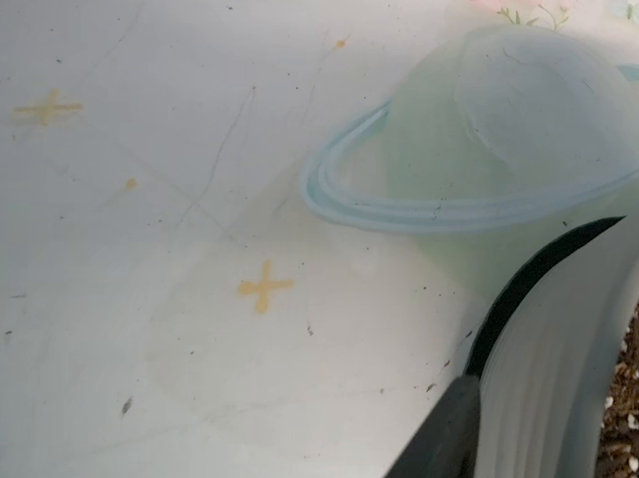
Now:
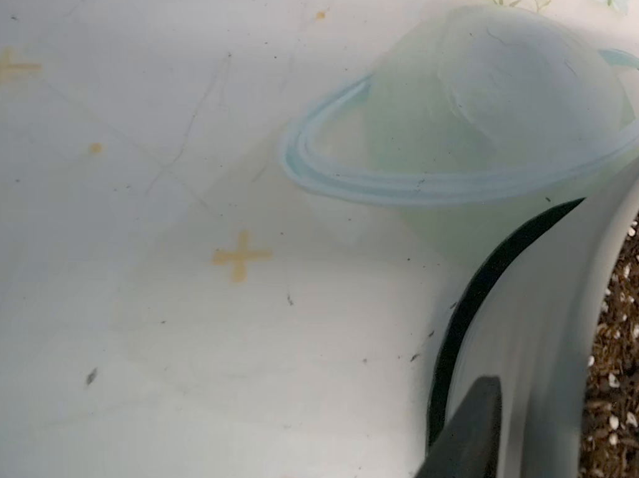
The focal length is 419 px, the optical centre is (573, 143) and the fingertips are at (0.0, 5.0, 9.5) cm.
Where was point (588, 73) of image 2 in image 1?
[606, 90]
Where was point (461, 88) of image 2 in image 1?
[477, 112]
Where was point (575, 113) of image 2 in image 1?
[593, 133]
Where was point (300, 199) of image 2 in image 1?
[321, 229]
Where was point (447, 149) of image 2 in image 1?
[463, 174]
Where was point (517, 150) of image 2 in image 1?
[534, 173]
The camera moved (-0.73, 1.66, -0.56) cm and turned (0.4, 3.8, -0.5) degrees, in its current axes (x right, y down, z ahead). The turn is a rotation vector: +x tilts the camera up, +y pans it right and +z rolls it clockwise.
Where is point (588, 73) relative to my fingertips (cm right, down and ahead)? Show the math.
In image 1: (606, 90)
Lens distortion: small
With the camera's turn undone = (606, 90) rotated by (-0.4, -3.8, 0.5) degrees = (579, 93)
Shift in y = 93 - 73 = 20 px
Pixels from centre = 93 - 143 = -50 px
Depth = (focal length * move down - pixels from centre * move ahead) / shift = (419 * 1.66 - (-50) * (-0.56)) / 20 = (695.54 - 28) / 20 = 667.54 / 20 = 33.4 cm
Right of the camera: about 1.2 cm
Down from the camera: about -5.3 cm
From the fingertips = (right, down, depth) - fingertips = (1.2, -5.3, 33.4) - (0.0, 5.0, 9.5) = (1.2, -10.3, 23.9) cm
If I closed now, would that point be between the fingertips? no
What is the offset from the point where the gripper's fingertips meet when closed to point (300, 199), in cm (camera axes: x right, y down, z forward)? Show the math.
In image 1: (321, 229)
Lens distortion: small
With the camera's turn undone = (321, 229) rotated by (-0.4, -3.8, 0.5) degrees = (280, 233)
Shift in y = 233 - 199 = 34 px
Pixels from centre = 233 - 143 = 90 px
Depth = (focal length * move down - pixels from centre * move ahead) / shift = (419 * 1.66 - 90 * (-0.56)) / 34 = (695.54 - (-50.4)) / 34 = 745.94 / 34 = 21.9 cm
Right of the camera: about -14.2 cm
Down from the camera: about 2.7 cm
From the fingertips = (right, down, depth) - fingertips = (-14.2, 2.7, 21.9) - (0.0, 5.0, 9.5) = (-14.2, -2.3, 12.4) cm
If I closed now, would that point be between the fingertips? no
